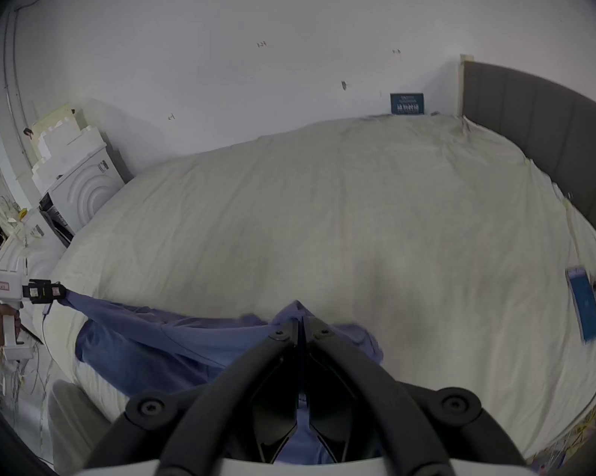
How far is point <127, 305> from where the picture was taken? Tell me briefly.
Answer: Looking through the camera, point <127, 305> is about 368 millimetres away.
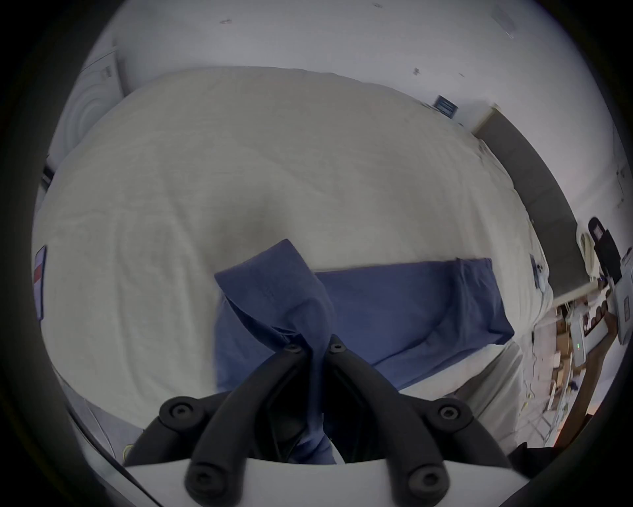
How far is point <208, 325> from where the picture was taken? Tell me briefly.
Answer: Looking through the camera, point <208, 325> is about 175 millimetres away.
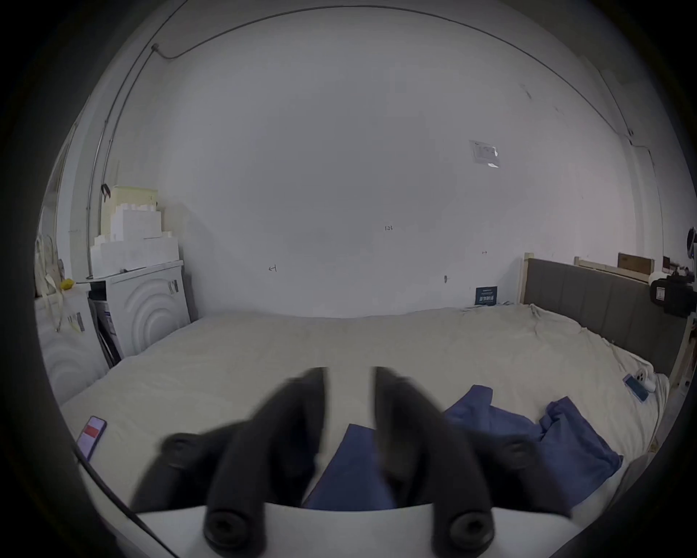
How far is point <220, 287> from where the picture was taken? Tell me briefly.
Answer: Looking through the camera, point <220, 287> is about 1141 millimetres away.
